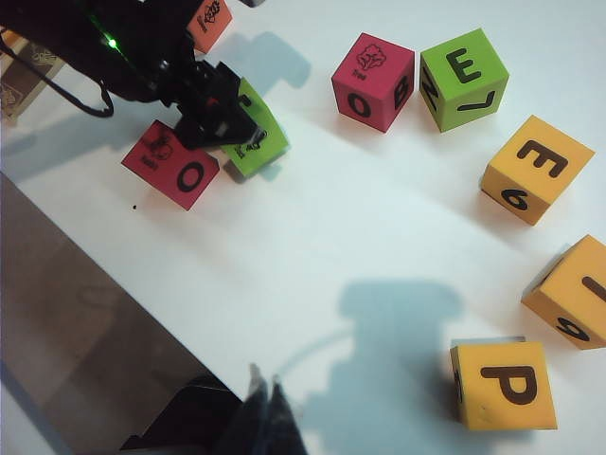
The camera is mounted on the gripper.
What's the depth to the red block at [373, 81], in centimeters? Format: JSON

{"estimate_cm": 35.0}

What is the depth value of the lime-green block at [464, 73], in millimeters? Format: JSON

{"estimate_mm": 337}

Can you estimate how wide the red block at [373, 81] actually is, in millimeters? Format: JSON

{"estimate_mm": 69}

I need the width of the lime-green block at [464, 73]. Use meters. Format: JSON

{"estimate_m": 0.069}

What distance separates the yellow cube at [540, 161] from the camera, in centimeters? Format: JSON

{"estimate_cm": 30.2}

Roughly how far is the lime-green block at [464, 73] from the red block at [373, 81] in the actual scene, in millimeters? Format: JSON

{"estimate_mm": 70}

